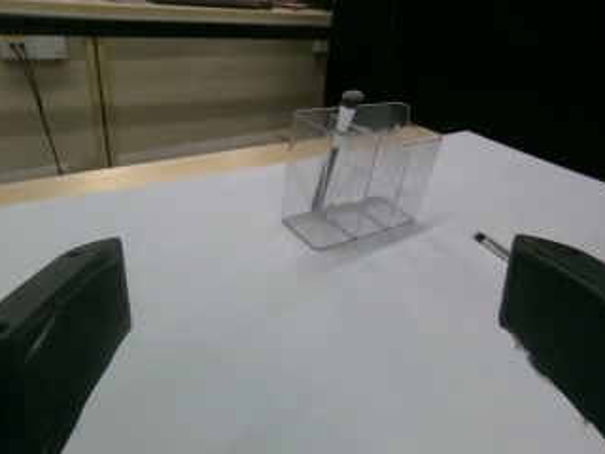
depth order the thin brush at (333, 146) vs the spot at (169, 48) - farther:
The spot at (169, 48)
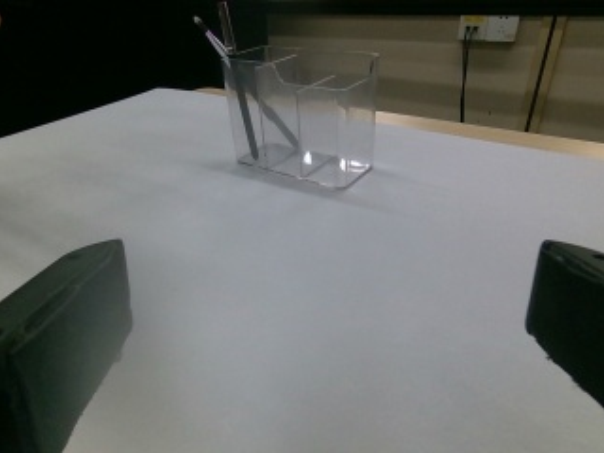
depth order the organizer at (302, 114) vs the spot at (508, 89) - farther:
The spot at (508, 89)
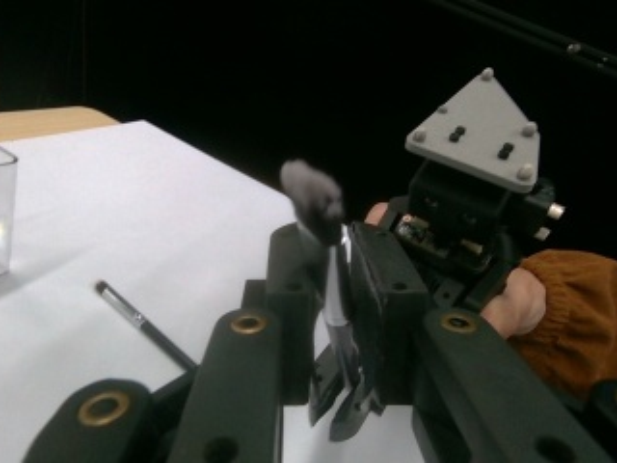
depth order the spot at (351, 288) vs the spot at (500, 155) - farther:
The spot at (500, 155)
